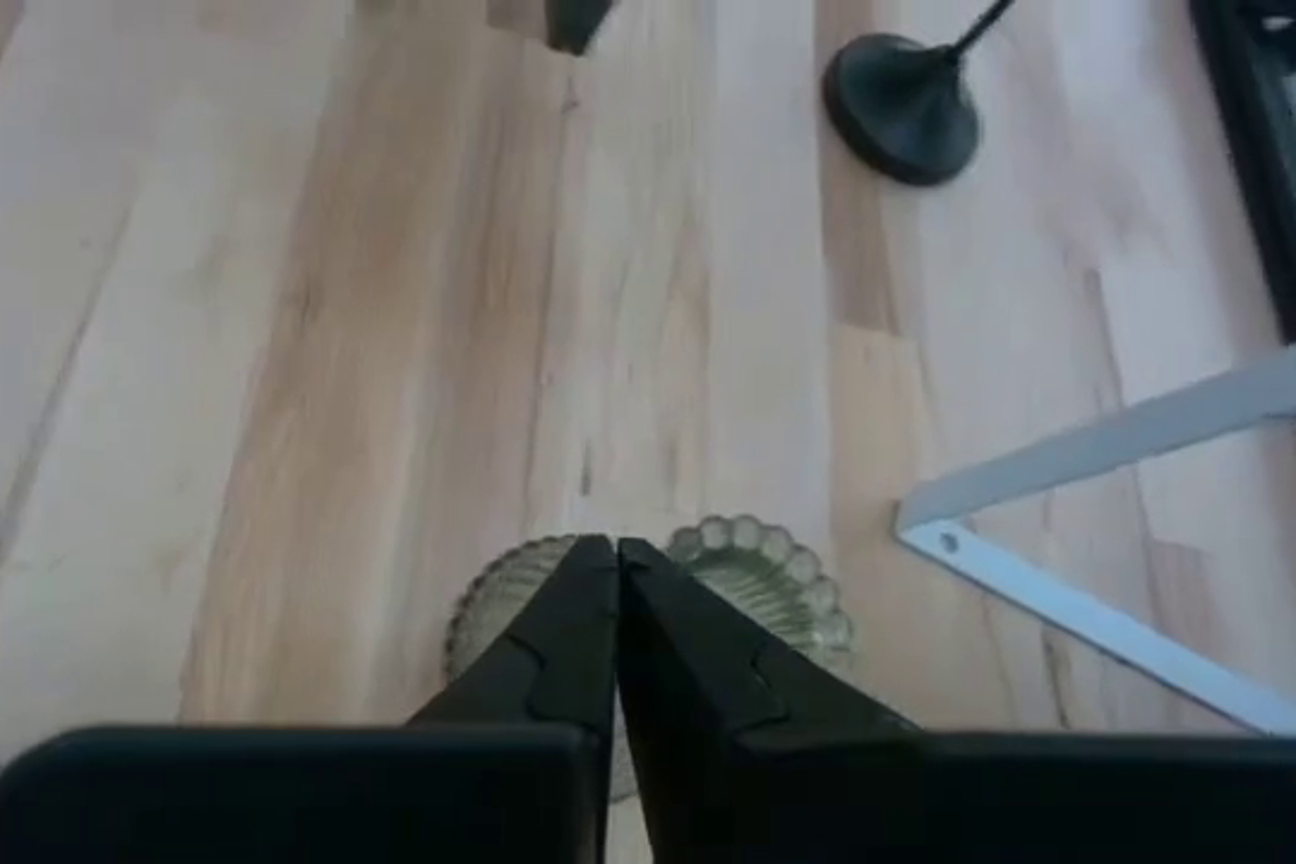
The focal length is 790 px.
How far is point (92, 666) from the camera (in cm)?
17.6
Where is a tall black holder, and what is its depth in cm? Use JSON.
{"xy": [894, 87], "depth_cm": 29.9}
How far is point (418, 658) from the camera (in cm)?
19.6
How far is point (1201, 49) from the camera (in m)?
0.397
